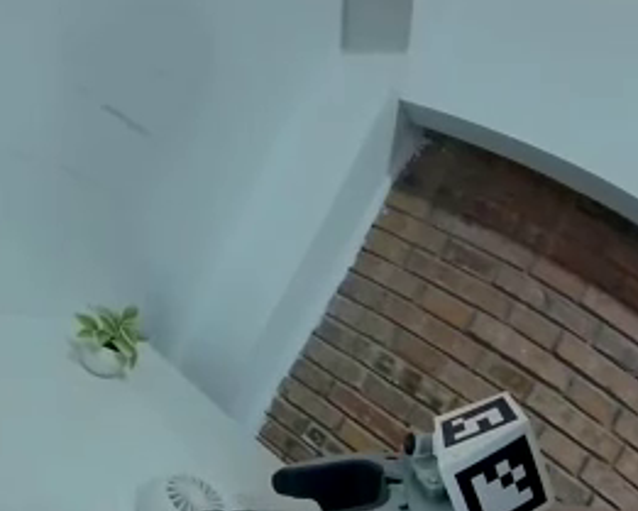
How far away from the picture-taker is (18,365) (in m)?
0.30

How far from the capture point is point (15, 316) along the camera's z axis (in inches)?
14.92

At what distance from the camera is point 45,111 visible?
348 mm

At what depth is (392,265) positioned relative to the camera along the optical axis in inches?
34.49

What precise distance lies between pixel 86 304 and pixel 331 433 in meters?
0.61

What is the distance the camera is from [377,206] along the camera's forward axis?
0.91 metres

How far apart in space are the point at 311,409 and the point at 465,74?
2.605ft

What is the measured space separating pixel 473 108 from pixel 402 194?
25.5 cm

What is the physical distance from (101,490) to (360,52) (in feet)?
2.93

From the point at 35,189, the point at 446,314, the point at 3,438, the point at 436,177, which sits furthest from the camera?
the point at 436,177

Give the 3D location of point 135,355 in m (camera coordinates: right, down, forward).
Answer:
(-0.216, 0.116, 0.389)

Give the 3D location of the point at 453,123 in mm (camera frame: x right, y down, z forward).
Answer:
(281, -274, 780)

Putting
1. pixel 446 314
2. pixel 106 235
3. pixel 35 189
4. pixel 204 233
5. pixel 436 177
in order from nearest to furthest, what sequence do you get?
1. pixel 35 189
2. pixel 106 235
3. pixel 204 233
4. pixel 446 314
5. pixel 436 177

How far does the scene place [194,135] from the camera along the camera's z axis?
0.57m

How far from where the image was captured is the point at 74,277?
0.46 metres

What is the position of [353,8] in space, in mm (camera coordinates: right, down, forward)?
(92, -521, 755)

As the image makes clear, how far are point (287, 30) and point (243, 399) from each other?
756mm

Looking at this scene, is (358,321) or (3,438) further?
(358,321)

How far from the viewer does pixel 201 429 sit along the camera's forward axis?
0.41 metres

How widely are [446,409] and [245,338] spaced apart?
1.489ft

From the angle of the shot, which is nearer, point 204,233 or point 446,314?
point 204,233

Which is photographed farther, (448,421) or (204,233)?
(204,233)

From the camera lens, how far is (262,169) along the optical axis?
752 millimetres
